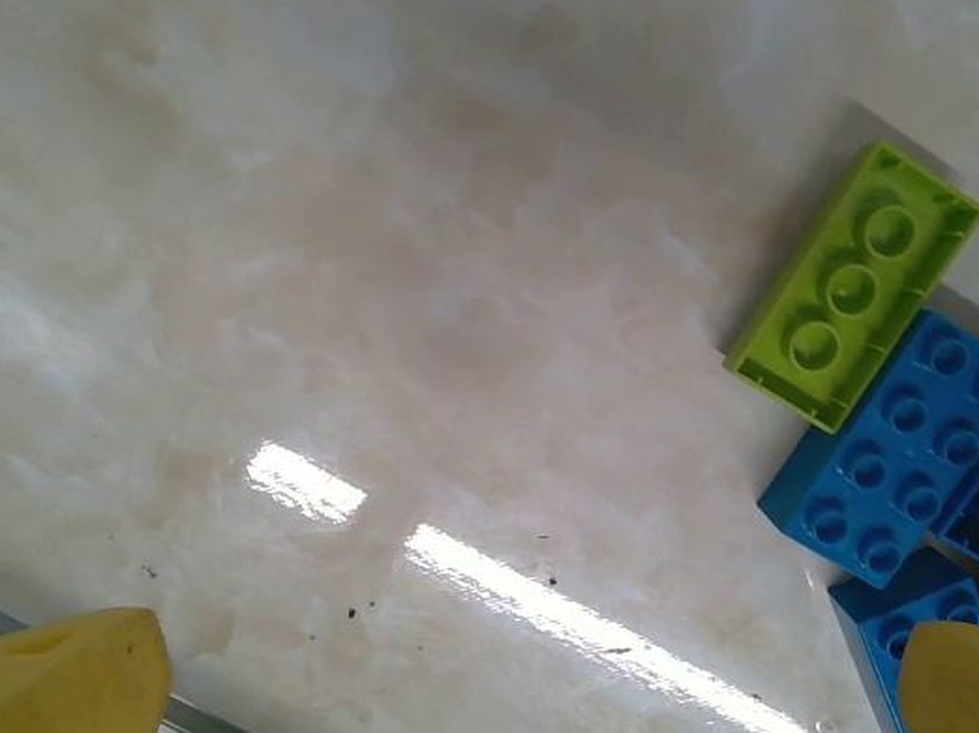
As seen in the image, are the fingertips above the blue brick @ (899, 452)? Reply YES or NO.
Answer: NO.
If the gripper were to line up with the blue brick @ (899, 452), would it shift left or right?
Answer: Right.
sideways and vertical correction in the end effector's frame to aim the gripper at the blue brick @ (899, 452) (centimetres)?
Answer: Right 9 cm, down 2 cm.
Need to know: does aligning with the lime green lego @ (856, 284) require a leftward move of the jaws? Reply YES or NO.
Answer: NO.
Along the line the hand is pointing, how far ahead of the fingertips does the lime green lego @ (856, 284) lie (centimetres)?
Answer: 10 cm.
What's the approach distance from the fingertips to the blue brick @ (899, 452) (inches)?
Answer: 3 in.
